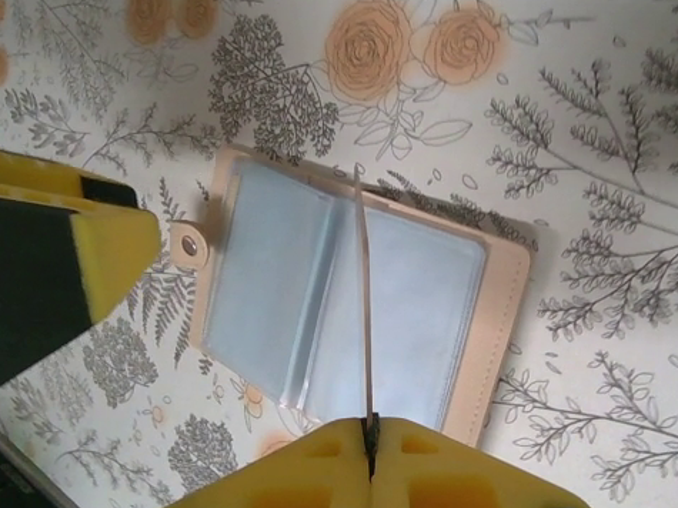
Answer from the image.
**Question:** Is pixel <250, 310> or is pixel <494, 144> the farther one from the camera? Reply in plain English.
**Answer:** Pixel <250, 310> is the more distant one.

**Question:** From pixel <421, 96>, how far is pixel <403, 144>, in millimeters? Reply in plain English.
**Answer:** Just about 19 millimetres.

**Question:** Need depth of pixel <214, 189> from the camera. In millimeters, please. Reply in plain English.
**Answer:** It's roughly 276 millimetres from the lens.

